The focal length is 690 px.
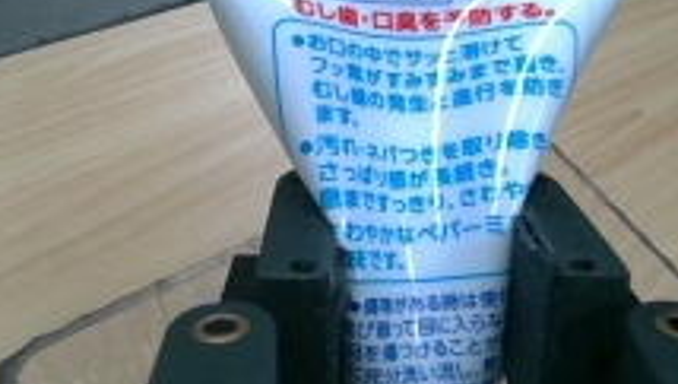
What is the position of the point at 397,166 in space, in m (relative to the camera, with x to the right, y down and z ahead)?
(0.007, -0.003, 0.088)

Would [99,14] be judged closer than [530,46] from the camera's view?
No

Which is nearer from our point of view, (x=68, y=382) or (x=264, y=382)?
(x=264, y=382)

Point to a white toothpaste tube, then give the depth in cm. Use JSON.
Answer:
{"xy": [419, 87], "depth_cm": 8.7}

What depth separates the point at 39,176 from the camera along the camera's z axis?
27.8 cm

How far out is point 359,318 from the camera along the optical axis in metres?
0.089

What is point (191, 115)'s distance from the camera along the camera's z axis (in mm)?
309

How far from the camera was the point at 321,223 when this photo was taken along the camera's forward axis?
89 mm

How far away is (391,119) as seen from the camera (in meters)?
0.087

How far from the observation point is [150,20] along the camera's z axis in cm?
35.3

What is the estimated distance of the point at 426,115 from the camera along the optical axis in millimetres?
87

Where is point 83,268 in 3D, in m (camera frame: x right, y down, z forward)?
(-0.093, 0.028, 0.250)

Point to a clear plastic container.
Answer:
[80, 350]

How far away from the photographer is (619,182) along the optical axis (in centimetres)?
29.9

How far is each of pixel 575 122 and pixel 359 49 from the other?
261 millimetres

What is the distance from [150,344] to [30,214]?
0.078m

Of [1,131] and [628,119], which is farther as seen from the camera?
[628,119]

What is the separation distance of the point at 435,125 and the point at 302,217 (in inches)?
0.83

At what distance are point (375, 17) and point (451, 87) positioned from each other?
1.3 cm
